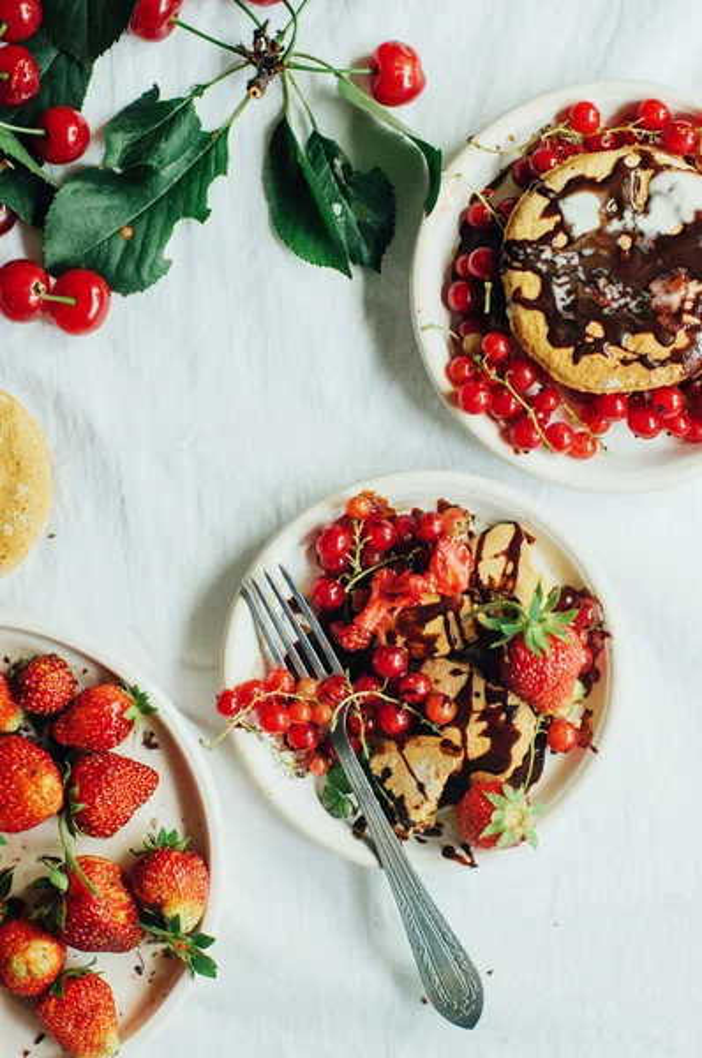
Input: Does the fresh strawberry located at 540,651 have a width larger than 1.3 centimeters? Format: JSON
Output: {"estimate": true}
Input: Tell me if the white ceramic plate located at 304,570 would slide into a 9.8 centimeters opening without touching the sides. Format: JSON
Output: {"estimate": false}
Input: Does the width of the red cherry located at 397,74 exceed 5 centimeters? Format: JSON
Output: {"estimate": false}
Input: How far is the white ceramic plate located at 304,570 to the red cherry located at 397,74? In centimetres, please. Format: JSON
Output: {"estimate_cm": 18.8}
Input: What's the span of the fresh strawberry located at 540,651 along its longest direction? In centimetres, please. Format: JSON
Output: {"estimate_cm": 4.3}
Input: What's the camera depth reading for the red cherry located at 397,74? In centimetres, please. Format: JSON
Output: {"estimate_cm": 59.6}
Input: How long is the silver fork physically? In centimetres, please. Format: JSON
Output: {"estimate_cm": 18.9}
